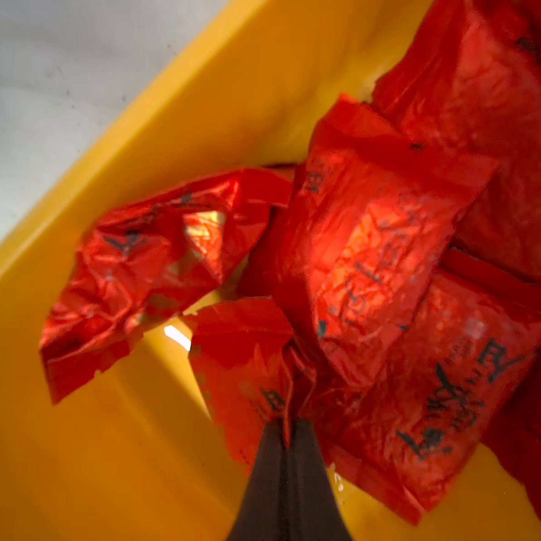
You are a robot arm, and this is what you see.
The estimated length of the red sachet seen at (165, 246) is 0.076 meters.
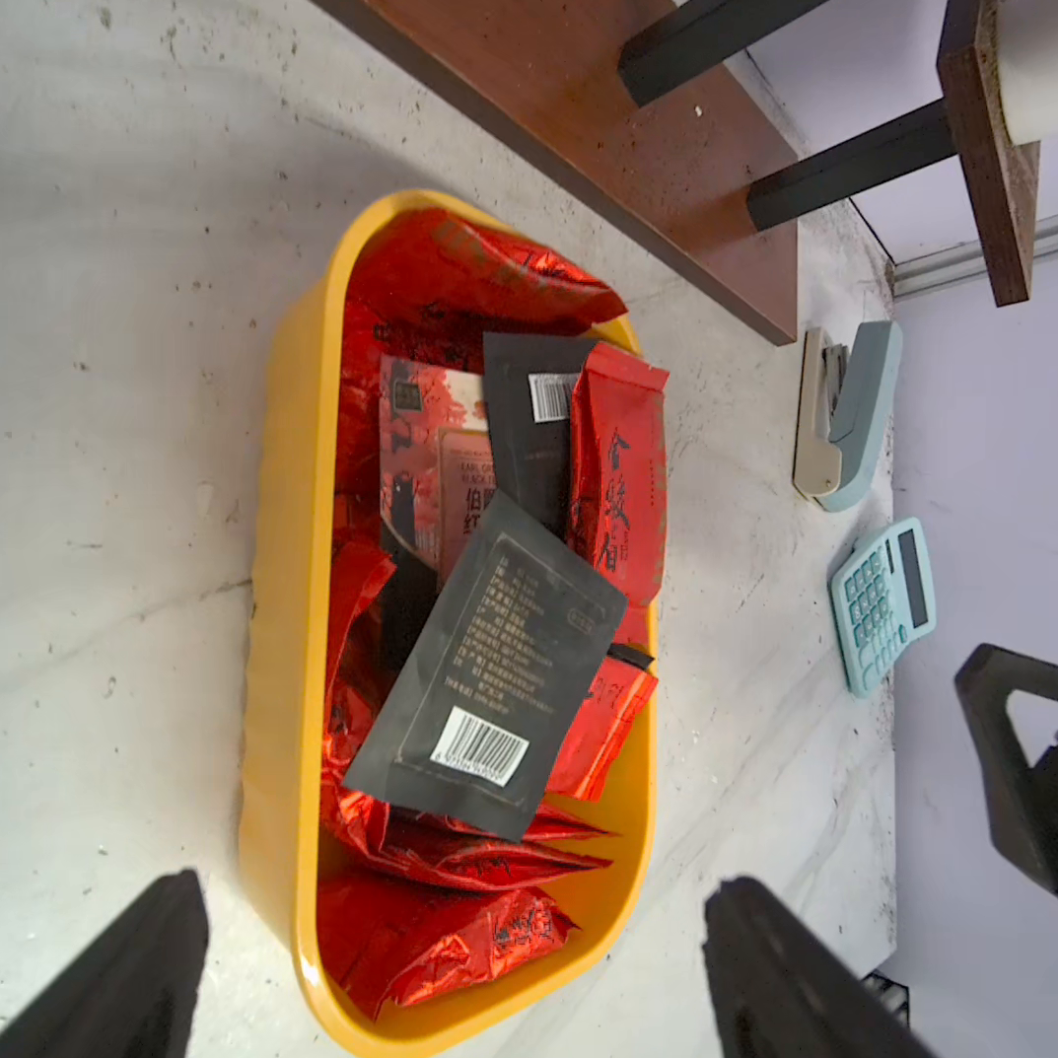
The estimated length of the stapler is 0.130 meters.
